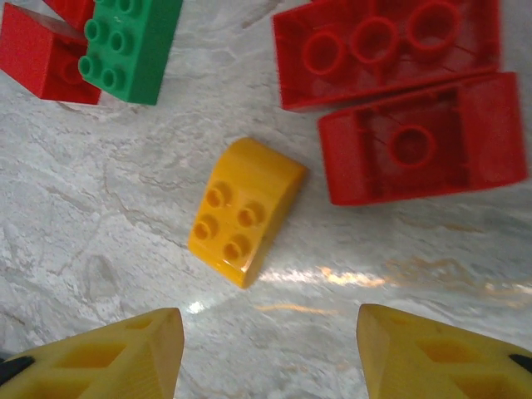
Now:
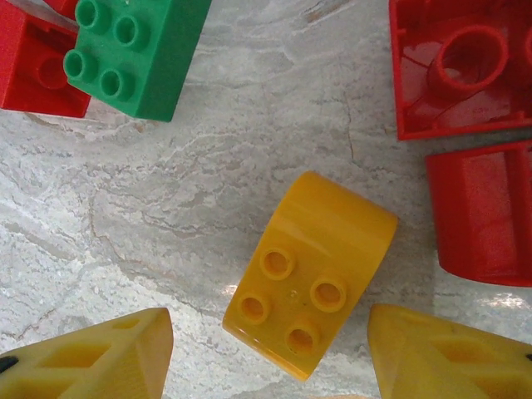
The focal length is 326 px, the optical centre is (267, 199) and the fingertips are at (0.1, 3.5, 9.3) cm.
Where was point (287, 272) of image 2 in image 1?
[222, 204]
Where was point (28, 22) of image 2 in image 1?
[55, 38]
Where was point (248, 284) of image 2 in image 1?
[200, 216]
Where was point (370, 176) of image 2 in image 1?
[288, 139]
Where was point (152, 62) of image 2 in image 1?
[136, 62]
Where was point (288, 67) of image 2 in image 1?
[231, 62]
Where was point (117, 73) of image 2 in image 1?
[112, 71]
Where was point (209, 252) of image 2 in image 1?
[185, 201]
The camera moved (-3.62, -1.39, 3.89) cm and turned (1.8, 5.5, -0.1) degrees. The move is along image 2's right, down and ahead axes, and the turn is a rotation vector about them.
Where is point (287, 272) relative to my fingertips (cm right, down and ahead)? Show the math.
Match in image 1: (222, 204)
Lens distortion: small
Corrected for the turn = (222, 204) rotated by (-1.8, -5.5, 0.1) degrees = (189, 214)
Disparity in x = 189 - 287 = -98 px
Pixels from centre = 189 - 267 = -78 px
Depth = (focal length * move right - pixels from centre * move ahead) / disparity = (326 * (-3.62) - (-78) * 3.89) / (-98) = (-1180.12 - (-303.42)) / (-98) = -876.7 / (-98) = 8.9 cm
Right of the camera = (x - centre x) * depth / focal length = (287 - 267) * 8.9 / 326 = 0.5 cm
Down from the camera = (y - centre y) * depth / focal length = (272 - 199) * 8.9 / 326 = 2.0 cm
Offset = (right, down, depth) - fingertips = (0.5, 2.0, 8.9) - (0.1, 3.5, 9.3) = (0.4, -1.5, -0.4) cm
Between the fingers? maybe
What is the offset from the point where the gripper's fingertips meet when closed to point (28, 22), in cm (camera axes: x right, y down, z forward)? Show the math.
Match in image 1: (55, 38)
Lens distortion: small
Corrected for the turn = (55, 38) rotated by (-1.8, -5.5, 0.1) degrees = (12, 39)
Disparity in y = 39 - 22 = 17 px
Pixels from centre = 39 - 199 = -160 px
Depth = (focal length * move down - pixels from centre * move ahead) / disparity = (326 * (-1.39) - (-160) * 3.89) / 17 = (-453.14 - (-622.4)) / 17 = 169.26 / 17 = 10.0 cm
Right of the camera ~ -7.4 cm
Down from the camera ~ -5.5 cm
Offset = (right, down, depth) - fingertips = (-7.4, -5.5, 10.0) - (0.1, 3.5, 9.3) = (-7.5, -9.0, 0.7) cm
Between the fingers? no
